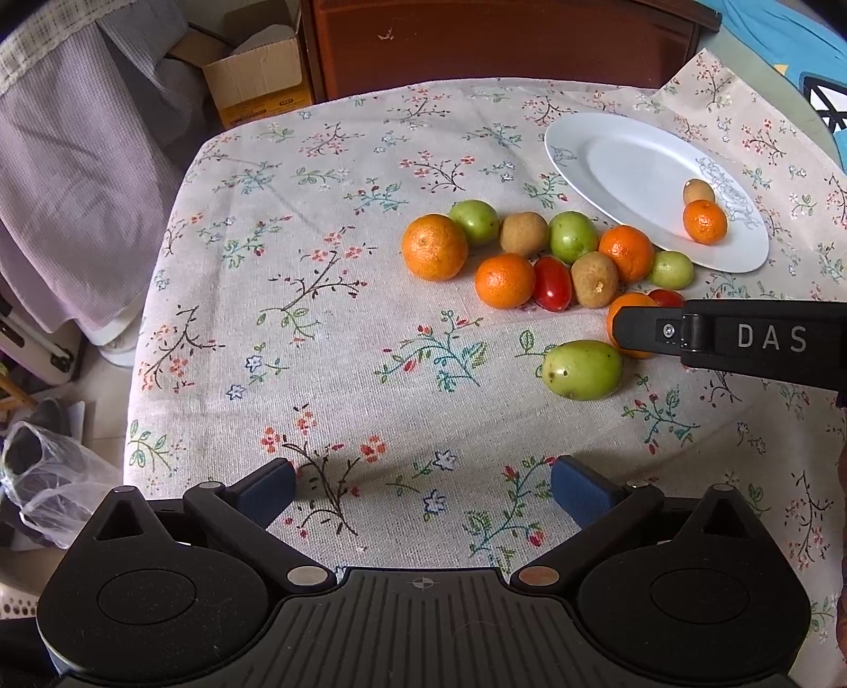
A list of the two items meant to run from right to left was accidentally written left to right. Which item heads that mistaken list, the green fruit at pixel (586, 369) or the orange at pixel (433, 247)?
A. the orange
B. the green fruit
Answer:
A.
A cursor meant for the green fruit at pixel (586, 369) was placed on the orange at pixel (433, 247) by mistake. Which direction, as seen in this photo, corrects it: right or left?
A. right
B. left
Answer:
A.
If you cut the photo in half but wanted to keep the part of the white plate at pixel (630, 168), which half would you throw away, left or right?
A. left
B. right
Answer:
A.
